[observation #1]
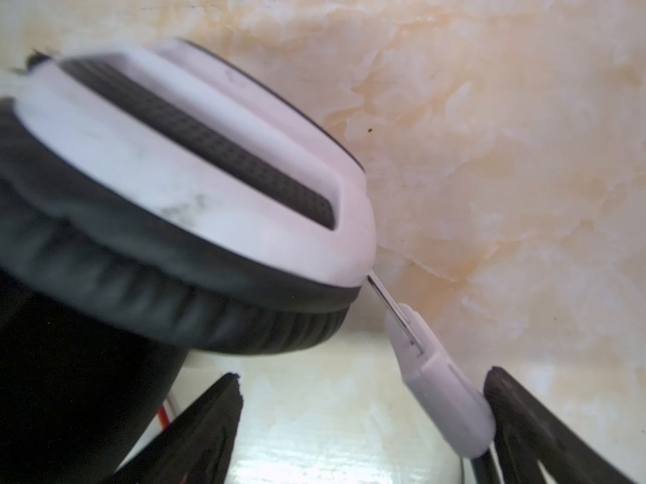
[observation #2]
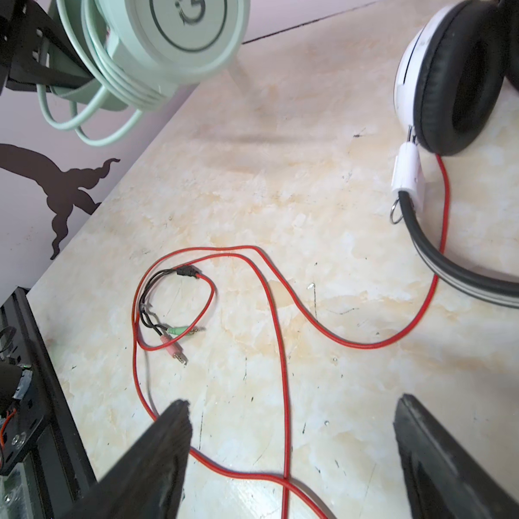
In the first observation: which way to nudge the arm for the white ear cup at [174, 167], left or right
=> left
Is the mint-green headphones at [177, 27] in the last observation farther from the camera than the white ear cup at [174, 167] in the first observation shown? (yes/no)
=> Yes.
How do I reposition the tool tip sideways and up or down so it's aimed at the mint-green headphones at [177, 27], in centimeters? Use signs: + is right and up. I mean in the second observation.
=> (-7, +12)
